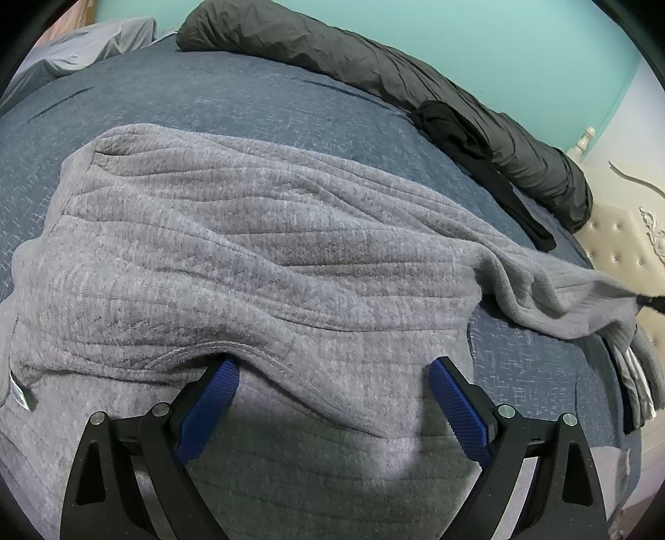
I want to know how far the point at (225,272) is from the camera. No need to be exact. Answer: 11 cm
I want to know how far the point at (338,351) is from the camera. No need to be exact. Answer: 12 cm
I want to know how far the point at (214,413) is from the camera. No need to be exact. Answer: 8 cm
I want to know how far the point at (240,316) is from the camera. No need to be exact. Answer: 10 cm
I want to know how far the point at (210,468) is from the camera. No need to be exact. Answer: 8 cm
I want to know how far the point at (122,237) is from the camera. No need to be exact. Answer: 9 cm
